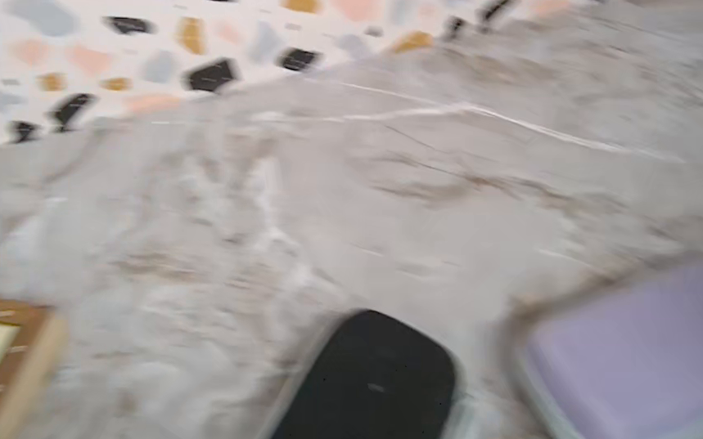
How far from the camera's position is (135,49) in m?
0.519

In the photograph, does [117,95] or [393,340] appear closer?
[393,340]

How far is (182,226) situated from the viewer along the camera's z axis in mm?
433

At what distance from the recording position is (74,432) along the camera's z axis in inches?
12.71

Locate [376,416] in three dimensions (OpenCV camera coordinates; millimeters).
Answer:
(11, 96, 302)

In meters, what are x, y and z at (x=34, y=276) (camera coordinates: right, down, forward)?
(-0.240, 0.040, 0.391)

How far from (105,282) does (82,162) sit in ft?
0.457

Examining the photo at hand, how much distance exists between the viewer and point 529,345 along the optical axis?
1.256 ft

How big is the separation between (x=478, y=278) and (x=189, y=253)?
0.216m

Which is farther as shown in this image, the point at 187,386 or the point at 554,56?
the point at 554,56

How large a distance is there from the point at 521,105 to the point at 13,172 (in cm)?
48.5

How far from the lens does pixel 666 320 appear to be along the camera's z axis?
1.324 ft

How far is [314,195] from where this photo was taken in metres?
0.464

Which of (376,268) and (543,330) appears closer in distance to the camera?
(543,330)

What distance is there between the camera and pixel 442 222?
0.452 metres

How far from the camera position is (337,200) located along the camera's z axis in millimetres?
462

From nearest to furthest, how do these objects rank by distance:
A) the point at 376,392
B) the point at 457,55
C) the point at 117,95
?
the point at 376,392 < the point at 117,95 < the point at 457,55

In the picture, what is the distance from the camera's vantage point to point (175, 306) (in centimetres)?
38.5

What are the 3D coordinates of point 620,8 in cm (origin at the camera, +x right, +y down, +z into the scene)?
(32.1, -24.3, 70.2)

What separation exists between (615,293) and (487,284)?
8.5 centimetres

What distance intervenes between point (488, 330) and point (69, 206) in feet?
1.117

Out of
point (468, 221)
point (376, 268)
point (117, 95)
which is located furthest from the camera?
point (117, 95)

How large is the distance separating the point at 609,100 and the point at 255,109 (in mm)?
350
